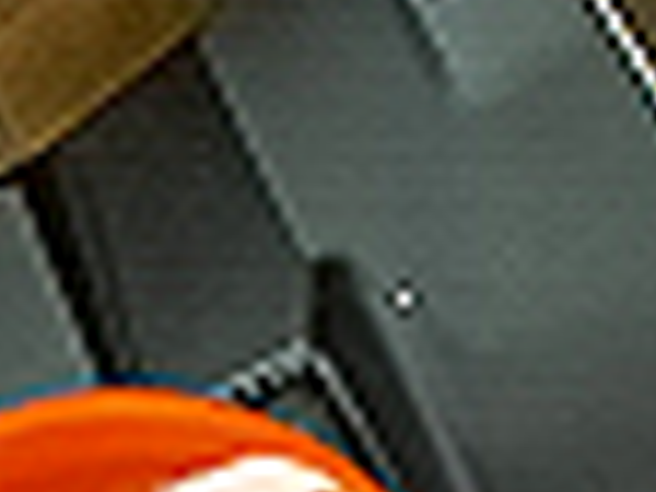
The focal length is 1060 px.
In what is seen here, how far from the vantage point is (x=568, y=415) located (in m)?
0.610

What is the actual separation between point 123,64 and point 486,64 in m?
0.514

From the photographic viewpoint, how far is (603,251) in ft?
1.941

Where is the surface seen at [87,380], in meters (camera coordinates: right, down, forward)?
(-0.169, 0.094, 0.740)

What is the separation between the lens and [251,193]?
0.691 metres

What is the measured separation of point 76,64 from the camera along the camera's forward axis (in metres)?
1.040

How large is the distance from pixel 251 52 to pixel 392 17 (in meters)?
0.094

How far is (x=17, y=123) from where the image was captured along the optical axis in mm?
1085

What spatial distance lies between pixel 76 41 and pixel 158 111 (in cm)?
34.8

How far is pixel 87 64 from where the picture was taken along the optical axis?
40.74 inches

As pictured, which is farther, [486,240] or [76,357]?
[76,357]

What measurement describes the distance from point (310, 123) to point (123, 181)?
17.8cm

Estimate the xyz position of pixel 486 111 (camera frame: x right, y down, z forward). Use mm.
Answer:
(88, -77, 602)

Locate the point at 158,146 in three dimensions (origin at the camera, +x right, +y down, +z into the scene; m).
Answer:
(-0.120, -0.070, 0.734)

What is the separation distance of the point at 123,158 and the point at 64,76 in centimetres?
33.5

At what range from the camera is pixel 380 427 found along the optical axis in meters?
0.636

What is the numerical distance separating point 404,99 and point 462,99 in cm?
3.5

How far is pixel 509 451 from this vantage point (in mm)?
622

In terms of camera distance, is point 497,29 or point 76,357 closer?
point 497,29

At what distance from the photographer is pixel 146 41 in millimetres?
1000
